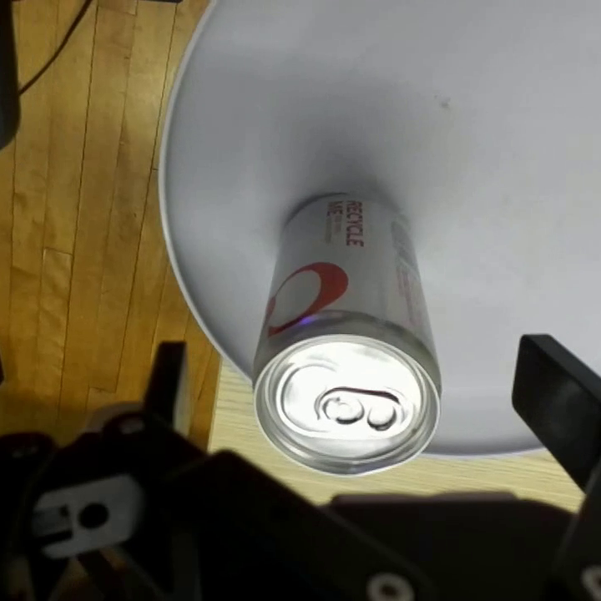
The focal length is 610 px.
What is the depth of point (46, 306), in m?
1.300
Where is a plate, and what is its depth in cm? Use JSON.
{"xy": [575, 217], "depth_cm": 24.8}
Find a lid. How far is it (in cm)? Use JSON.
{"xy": [348, 410], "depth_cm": 18.1}
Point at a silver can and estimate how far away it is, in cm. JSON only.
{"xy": [353, 326], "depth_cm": 17.6}
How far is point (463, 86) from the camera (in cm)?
22.7
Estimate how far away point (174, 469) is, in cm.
9.7
